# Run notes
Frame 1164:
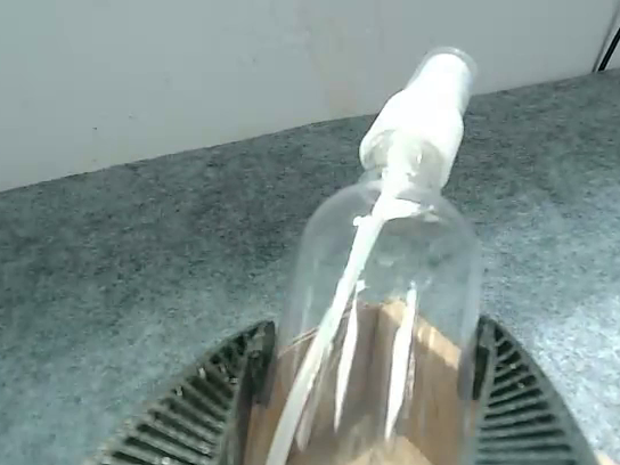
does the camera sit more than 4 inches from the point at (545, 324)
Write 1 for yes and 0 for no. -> 1
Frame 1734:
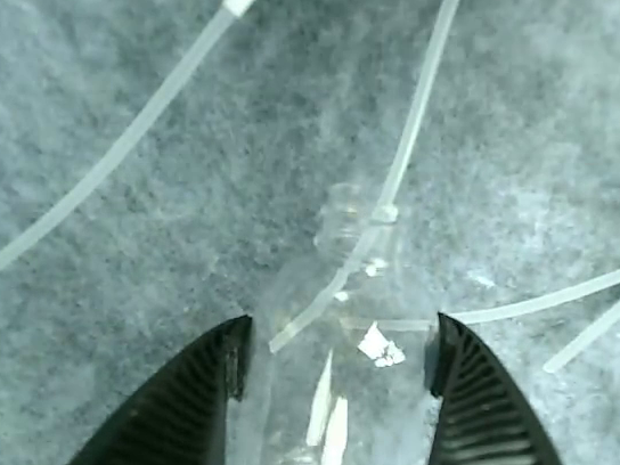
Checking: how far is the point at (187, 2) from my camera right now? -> approx. 4.4 inches
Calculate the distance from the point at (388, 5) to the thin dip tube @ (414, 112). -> approx. 0.9 inches
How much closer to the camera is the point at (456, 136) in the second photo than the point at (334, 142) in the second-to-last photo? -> 6.5 inches
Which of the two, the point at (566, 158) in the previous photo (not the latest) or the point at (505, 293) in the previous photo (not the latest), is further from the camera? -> the point at (566, 158) in the previous photo (not the latest)
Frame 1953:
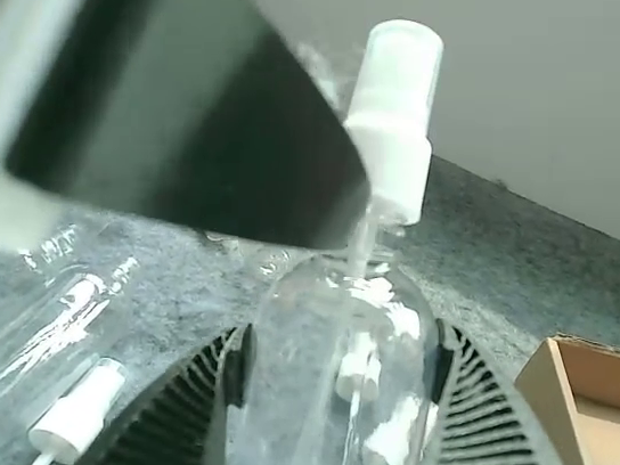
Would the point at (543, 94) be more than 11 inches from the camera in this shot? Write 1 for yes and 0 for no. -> 1
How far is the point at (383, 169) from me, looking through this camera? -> approx. 4.4 inches
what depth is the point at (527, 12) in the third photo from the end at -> approx. 11.8 inches
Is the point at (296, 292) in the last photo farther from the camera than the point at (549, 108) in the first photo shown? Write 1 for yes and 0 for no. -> 0
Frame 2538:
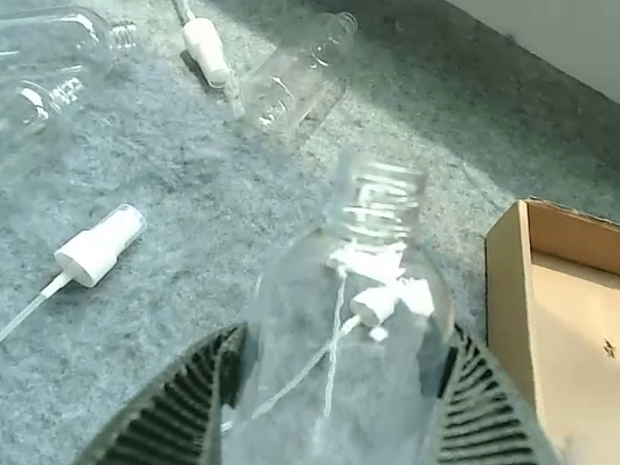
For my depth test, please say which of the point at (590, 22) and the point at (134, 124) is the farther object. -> the point at (590, 22)
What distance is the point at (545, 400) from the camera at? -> approx. 11.1 inches
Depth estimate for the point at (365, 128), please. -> approx. 13.8 inches
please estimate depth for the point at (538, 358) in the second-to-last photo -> approx. 10.9 inches
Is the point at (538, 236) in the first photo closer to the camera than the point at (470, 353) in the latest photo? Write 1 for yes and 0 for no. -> 0
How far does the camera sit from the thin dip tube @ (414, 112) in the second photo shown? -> approx. 4.7 inches
